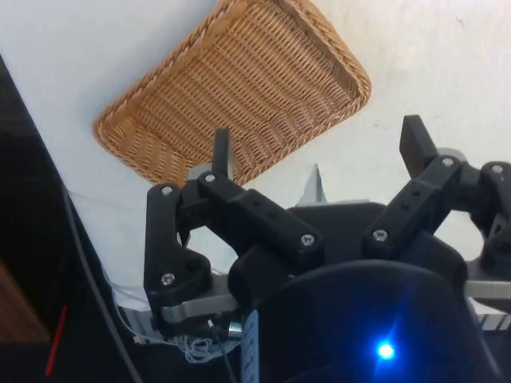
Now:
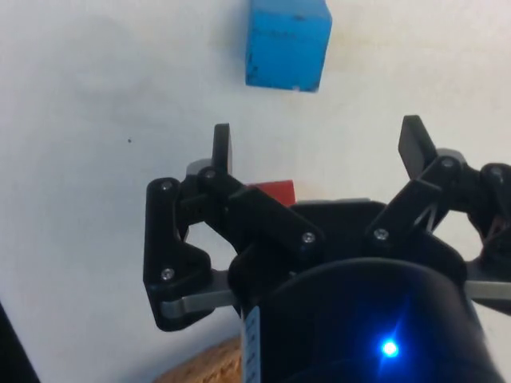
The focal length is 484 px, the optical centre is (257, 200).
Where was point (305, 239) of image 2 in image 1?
moved
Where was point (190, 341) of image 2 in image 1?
[162, 44]
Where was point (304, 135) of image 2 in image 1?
out of view
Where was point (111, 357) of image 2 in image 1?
[88, 67]
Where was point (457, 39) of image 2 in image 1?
out of view
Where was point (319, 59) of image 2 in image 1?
out of view
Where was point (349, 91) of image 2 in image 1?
out of view
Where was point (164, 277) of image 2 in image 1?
moved
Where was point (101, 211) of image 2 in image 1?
out of view
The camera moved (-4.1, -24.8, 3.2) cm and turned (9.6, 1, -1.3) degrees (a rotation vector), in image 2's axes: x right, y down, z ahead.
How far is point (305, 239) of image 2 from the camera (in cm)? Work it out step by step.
Match in image 1: it moved, so can't triangulate
Depth ≈ 13.4 cm
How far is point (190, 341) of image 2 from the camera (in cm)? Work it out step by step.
Match in image 1: (162, 44)
Lens distortion: small
With the camera's turn undone = (162, 44) rotated by (-9.6, -1, 1.3) degrees = (160, 127)
Parallax in y = 127 − 341 = -214 px
Pixels from centre = 127 − 200 = -73 px
Depth = (focal length × move down − pixels from centre × move ahead) ÷ parallax = (484 × (-24.8) − (-73) × 3.2) ÷ (-214) = (-12003.2 − (-233.6)) ÷ (-214) = -11769.6 ÷ (-214) = 55.0 cm
